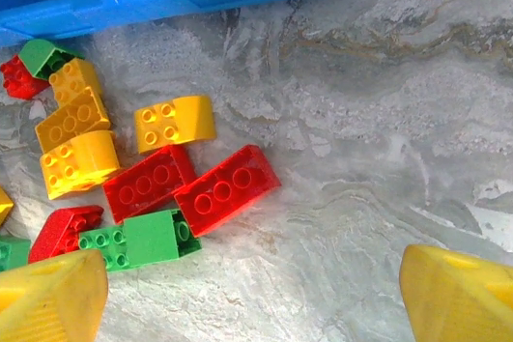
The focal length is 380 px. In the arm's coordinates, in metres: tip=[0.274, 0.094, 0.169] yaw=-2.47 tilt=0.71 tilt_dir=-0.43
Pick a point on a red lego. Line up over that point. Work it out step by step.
Red lego: pixel (226, 187)
Going straight down, the gripper lands at: (342, 219)
Gap right in the image ≈ -0.070 m
Gap up in the image ≈ 0.021 m
Image right, in the arm's axes = (cos(yaw), sin(yaw)) = (cos(-2.47), sin(-2.47)) = (-0.783, -0.622)
Image up, in the arm's axes = (-sin(yaw), cos(yaw)) = (0.622, -0.783)
Move = gap right × image right + gap up × image up = -0.070 × (-0.783, -0.622) + 0.021 × (0.622, -0.783) = (0.068, 0.027) m
Target = tip + move = (0.274, 0.094) + (0.068, 0.027) = (0.342, 0.121) m
Distance to move = √(0.068² + 0.027²) = 0.073 m
Lined up already (within 0.02 m)? 0.073 ≥ 0.02, so no
